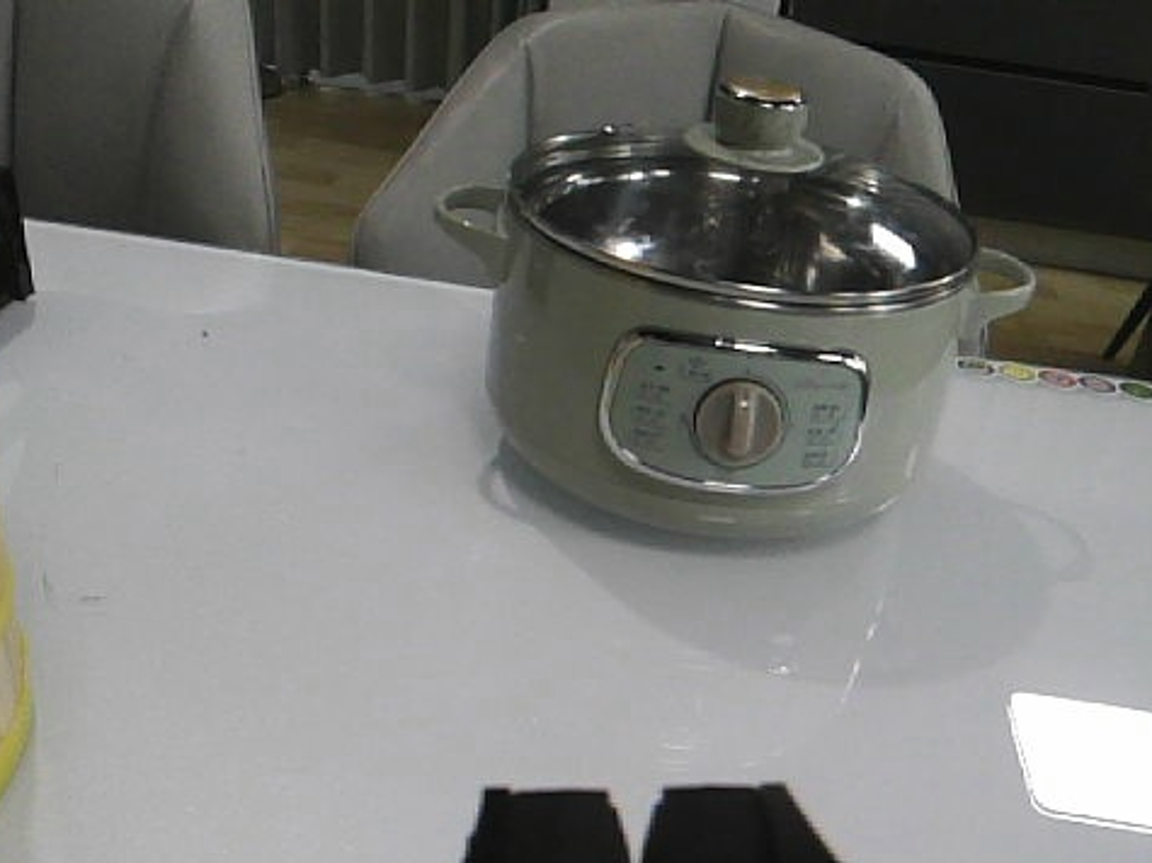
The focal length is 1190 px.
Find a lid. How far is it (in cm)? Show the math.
Location: (886, 253)
Opposite edges: (512, 172), (973, 253)
Span in pixels = sqrt((973 - 512)^2 + (253 - 172)^2) = 468 px
Real span ≈ 23.2 cm
Depth = focal length * real span / span in pixels = 1190 * 23.2 / 468 = 59.0 cm
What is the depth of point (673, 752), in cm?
47.4
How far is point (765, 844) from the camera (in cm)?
10.4
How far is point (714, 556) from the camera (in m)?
0.600
